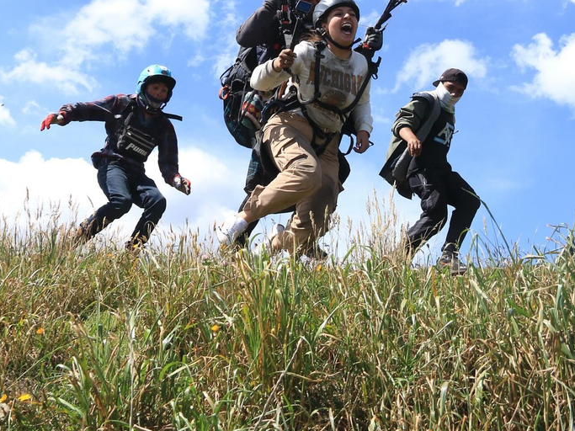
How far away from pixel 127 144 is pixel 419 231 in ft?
11.5

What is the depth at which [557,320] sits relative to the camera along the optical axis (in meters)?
2.39

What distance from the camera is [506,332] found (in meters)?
2.60

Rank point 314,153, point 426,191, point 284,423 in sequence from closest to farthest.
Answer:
point 284,423 < point 314,153 < point 426,191

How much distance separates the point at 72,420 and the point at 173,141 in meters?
5.38

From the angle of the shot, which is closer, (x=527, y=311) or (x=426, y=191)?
(x=527, y=311)

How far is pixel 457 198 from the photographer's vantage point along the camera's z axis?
21.0ft

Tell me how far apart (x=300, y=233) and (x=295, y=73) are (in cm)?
136

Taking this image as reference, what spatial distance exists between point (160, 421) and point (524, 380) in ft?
4.92

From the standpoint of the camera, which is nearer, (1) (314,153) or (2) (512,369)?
(2) (512,369)

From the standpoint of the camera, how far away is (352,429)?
259 centimetres

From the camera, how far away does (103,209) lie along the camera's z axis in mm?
6918

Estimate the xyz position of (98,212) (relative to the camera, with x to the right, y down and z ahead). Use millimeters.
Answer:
(-2095, -33, 6931)

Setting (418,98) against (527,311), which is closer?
(527,311)

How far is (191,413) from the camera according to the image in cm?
264

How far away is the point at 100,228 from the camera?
271 inches

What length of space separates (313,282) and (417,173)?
10.3 feet

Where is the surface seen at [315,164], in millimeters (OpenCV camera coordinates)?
(226, -415, 5080)

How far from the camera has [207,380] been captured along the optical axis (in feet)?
9.22

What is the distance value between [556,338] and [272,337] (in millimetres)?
1136

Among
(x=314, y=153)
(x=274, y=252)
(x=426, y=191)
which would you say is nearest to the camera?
(x=274, y=252)

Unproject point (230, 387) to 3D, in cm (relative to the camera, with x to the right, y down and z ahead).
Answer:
(-25, 75, 274)

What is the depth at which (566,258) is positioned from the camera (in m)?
2.89
